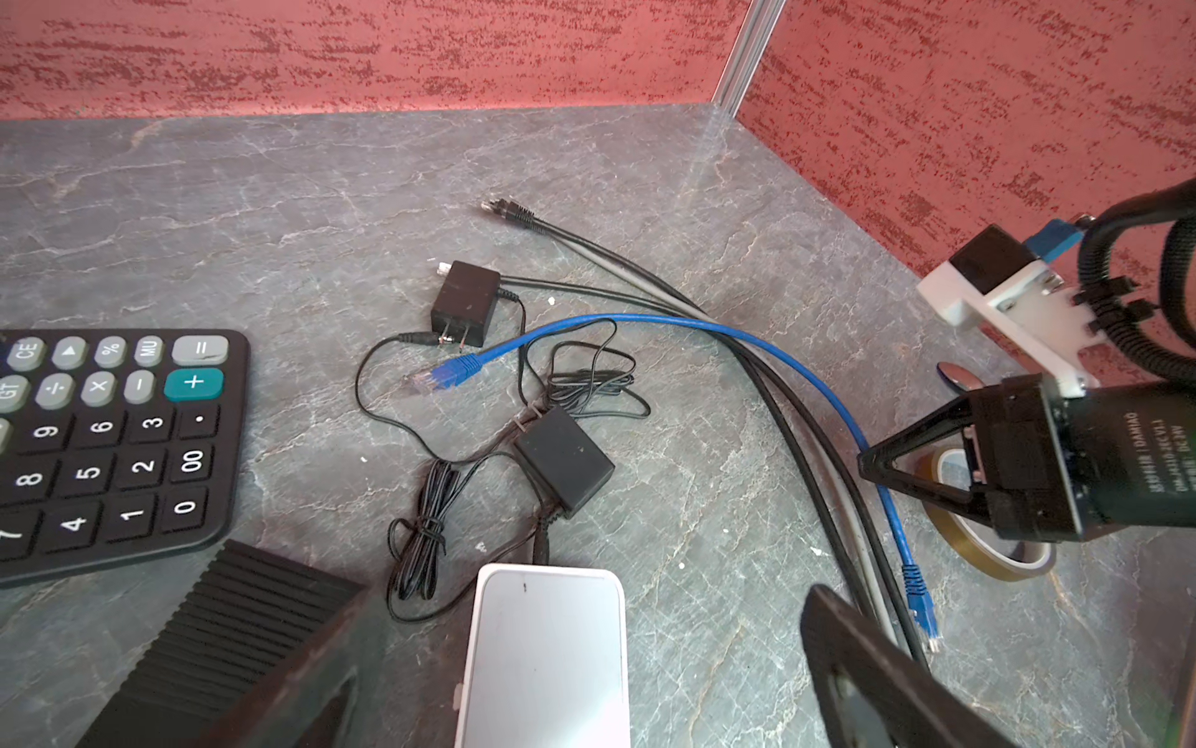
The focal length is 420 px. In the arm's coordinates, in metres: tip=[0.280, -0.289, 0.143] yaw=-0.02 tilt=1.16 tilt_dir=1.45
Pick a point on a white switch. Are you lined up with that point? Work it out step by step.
White switch: pixel (550, 653)
Going straight down, the gripper lands at: (528, 674)
Gap right in the image ≈ 0.009 m
Gap up in the image ≈ 0.006 m
Image right, in the arm's axes = (cos(yaw), sin(yaw)) = (cos(-0.02), sin(-0.02)) = (1.000, -0.020)
Image up, in the arm's axes = (-sin(yaw), cos(yaw)) = (0.020, 1.000)
Move = gap right · image right + gap up · image up = 0.009 · (1.000, -0.020) + 0.006 · (0.020, 1.000) = (0.009, 0.006) m
Goal = tip + move = (0.280, -0.289) + (0.009, 0.006) = (0.289, -0.283) m
Length of the move = √(0.009² + 0.006²) = 0.011 m
Lined up (within 0.02 m)? 0.011 < 0.02, so yes
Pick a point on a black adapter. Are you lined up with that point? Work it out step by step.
Black adapter: pixel (466, 301)
Going straight down, the gripper lands at: (528, 674)
Gap right in the image ≈ -0.060 m
Gap up in the image ≈ 0.193 m
Image right, in the arm's axes = (cos(yaw), sin(yaw)) = (cos(-0.02), sin(-0.02)) = (1.000, -0.020)
Image up, in the arm's axes = (-sin(yaw), cos(yaw)) = (0.020, 1.000)
Move = gap right · image right + gap up · image up = -0.060 · (1.000, -0.020) + 0.193 · (0.020, 1.000) = (-0.056, 0.194) m
Goal = tip + move = (0.280, -0.289) + (-0.056, 0.194) = (0.224, -0.095) m
Length of the move = √((-0.056)² + 0.194²) = 0.202 m
Lined up (within 0.02 m)? 0.202 ≥ 0.02, so no
